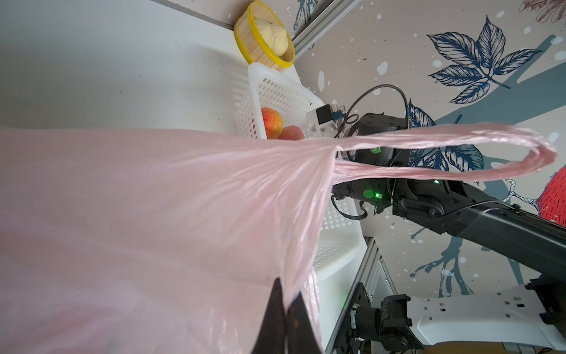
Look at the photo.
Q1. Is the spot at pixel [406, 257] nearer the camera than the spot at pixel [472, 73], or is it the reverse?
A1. the spot at pixel [472, 73]

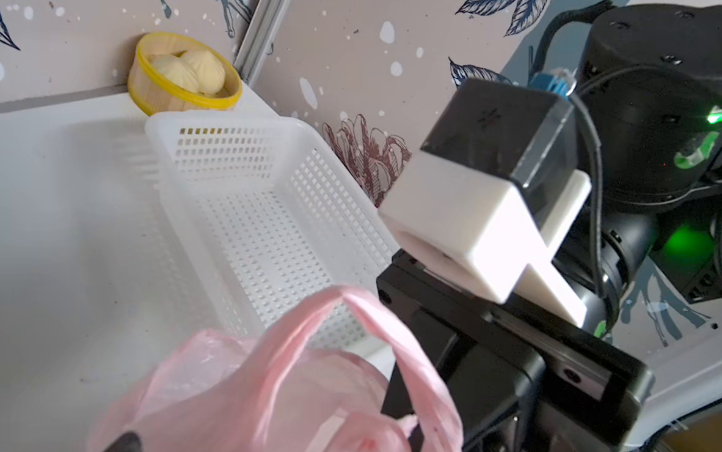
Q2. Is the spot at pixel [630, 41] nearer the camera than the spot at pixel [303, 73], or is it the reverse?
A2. the spot at pixel [630, 41]

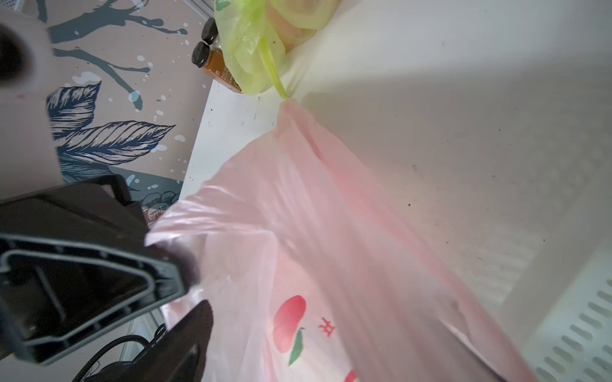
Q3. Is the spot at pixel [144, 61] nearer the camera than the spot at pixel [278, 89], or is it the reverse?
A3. the spot at pixel [278, 89]

